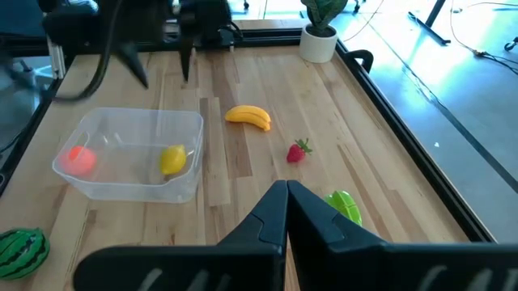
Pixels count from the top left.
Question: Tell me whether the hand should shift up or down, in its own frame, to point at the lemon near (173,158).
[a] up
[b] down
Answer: [b]

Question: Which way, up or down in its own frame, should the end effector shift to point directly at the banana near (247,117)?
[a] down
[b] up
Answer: [a]

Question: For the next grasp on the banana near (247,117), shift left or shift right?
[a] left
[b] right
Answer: [a]

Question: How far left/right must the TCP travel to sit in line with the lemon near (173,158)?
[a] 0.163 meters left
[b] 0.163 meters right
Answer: [a]

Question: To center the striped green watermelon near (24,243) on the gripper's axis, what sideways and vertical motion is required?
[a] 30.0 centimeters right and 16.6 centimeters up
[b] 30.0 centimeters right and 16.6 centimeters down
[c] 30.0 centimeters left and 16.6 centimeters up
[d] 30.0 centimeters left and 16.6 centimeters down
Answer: [d]

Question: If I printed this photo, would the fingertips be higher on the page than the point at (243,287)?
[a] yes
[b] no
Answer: [a]

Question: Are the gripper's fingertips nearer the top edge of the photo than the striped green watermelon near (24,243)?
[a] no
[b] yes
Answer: [b]

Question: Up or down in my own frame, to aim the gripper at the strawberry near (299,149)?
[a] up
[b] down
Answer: [b]

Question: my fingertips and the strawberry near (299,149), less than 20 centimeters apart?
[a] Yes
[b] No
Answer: [b]

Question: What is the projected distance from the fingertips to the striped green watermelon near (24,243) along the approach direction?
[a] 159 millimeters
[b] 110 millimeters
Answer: [a]

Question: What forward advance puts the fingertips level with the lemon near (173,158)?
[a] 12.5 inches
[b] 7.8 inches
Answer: [a]

